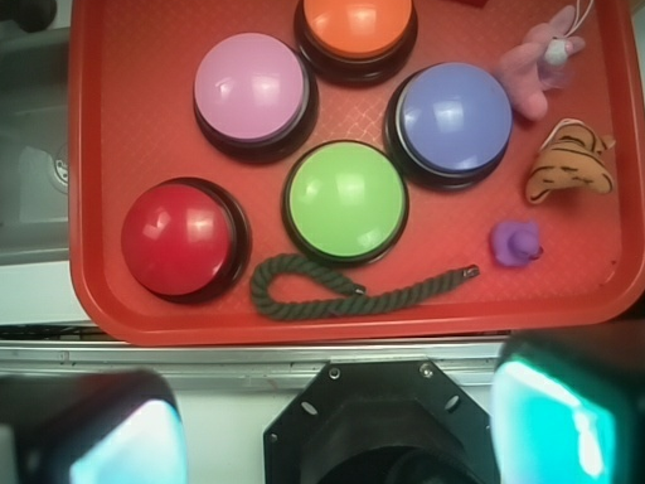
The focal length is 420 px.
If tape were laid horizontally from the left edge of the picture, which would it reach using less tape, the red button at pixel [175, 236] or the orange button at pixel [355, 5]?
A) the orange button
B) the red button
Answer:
B
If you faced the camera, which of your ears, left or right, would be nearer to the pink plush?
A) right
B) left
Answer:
B
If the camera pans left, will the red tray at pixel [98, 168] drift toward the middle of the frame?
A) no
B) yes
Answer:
B
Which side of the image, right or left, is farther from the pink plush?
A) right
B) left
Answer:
B
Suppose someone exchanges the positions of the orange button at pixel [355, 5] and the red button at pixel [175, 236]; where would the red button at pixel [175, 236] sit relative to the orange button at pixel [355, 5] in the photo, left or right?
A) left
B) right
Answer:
B
